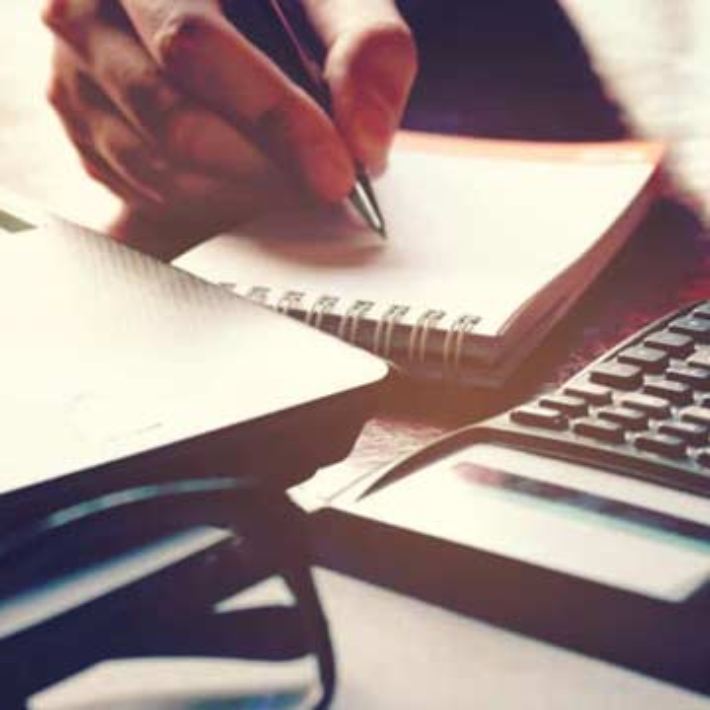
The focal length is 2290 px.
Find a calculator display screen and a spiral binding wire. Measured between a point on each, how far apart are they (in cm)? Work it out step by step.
Calculator display screen: at (568, 517), depth ~ 37.2 cm
Spiral binding wire: at (381, 324), depth ~ 46.2 cm
Gap across the image ~ 4.7 cm
Depth gap = 46.2 - 37.2 = 9.0 cm
Distance = sqrt(gap across the image**2 + depth gap**2) = sqrt(4.7**2 + 9.0**2) = 10.2 cm
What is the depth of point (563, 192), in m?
0.542
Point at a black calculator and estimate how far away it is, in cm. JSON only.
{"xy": [653, 497], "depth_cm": 38.0}
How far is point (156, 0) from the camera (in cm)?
57.5
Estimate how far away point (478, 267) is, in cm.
49.0
